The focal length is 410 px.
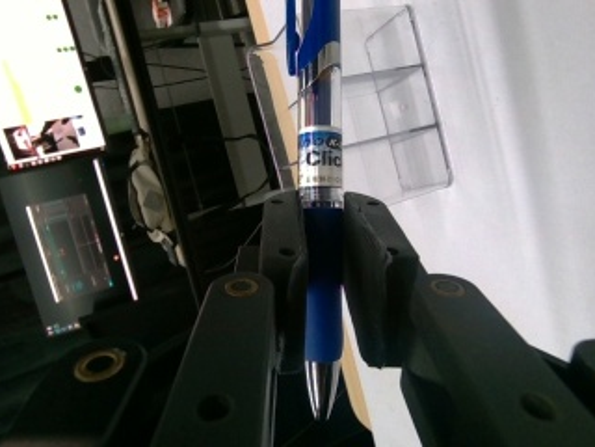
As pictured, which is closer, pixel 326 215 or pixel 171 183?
pixel 326 215

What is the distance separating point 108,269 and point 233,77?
0.93 metres

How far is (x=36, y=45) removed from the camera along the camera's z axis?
1242mm

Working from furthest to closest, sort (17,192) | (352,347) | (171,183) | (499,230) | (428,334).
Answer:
1. (17,192)
2. (171,183)
3. (352,347)
4. (499,230)
5. (428,334)

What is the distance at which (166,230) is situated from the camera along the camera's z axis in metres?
1.08

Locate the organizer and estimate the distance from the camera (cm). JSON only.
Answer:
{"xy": [385, 103], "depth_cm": 31.4}

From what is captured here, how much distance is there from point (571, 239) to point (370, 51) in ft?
0.65

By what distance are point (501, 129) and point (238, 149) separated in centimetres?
151.5

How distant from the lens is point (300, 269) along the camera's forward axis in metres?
0.08

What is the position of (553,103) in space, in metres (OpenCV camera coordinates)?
(0.129, -0.061, 0.203)

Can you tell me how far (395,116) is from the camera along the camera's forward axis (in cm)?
30.9

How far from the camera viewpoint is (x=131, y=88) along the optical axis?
3.436 feet

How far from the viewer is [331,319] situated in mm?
100

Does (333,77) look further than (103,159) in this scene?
No

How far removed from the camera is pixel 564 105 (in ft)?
0.65

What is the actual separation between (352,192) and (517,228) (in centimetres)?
18.1

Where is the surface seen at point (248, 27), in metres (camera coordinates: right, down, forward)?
(-0.207, -0.824, 1.690)

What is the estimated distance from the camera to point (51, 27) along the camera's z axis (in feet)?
4.08
